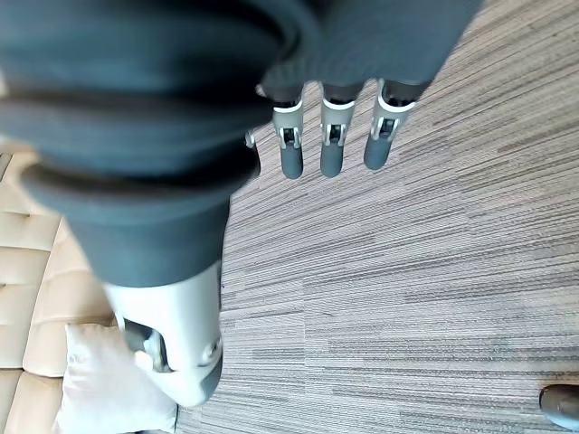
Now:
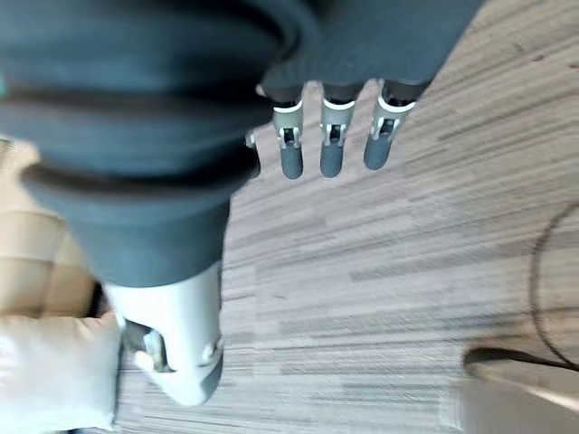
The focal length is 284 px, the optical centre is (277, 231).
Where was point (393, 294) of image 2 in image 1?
[452, 318]
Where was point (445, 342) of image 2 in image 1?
[515, 374]
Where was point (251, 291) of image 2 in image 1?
[300, 308]
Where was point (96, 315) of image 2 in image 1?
hidden
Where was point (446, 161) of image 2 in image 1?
[509, 174]
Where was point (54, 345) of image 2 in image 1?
[123, 353]
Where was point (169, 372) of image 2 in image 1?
on the gripper
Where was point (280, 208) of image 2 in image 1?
[325, 224]
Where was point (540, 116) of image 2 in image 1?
out of view
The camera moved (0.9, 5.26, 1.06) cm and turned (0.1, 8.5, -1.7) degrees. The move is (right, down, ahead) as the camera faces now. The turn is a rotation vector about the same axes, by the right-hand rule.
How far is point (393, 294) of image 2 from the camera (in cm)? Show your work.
Same point in image 1: (452, 318)
Lens distortion: small
Without the rotation = (452, 318) rotated by (-0.1, -8.5, 1.7) degrees = (396, 316)
Disparity in y = 316 - 294 = 22 px
Pixels from centre = 316 - 231 = 85 px
Depth = (focal length * move down - pixels from centre * move ahead) / disparity = (284 * 5.26 - 85 * 1.06) / 22 = (1493.84 - 90.1) / 22 = 1403.74 / 22 = 63.8 cm
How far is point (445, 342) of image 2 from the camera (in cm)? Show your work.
Same point in image 1: (515, 374)
Lens distortion: small
Without the rotation = (515, 374) rotated by (-0.1, -8.5, 1.7) degrees = (447, 366)
Disparity in y = 366 - 342 = 24 px
Pixels from centre = 366 - 231 = 135 px
Depth = (focal length * move down - pixels from centre * move ahead) / disparity = (284 * 5.26 - 135 * 1.06) / 24 = (1493.84 - 143.1) / 24 = 1350.74 / 24 = 56.3 cm
